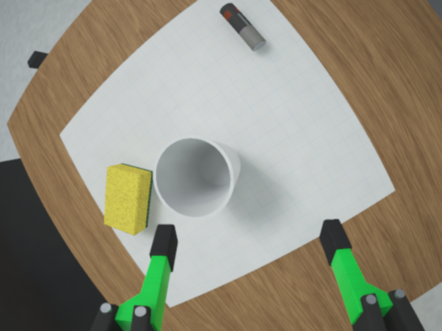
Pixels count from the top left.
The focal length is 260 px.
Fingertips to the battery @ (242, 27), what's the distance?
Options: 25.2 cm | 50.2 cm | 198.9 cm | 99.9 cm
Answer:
25.2 cm
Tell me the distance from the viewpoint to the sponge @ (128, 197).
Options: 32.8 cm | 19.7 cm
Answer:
32.8 cm
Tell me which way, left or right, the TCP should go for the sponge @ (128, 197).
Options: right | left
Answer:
left
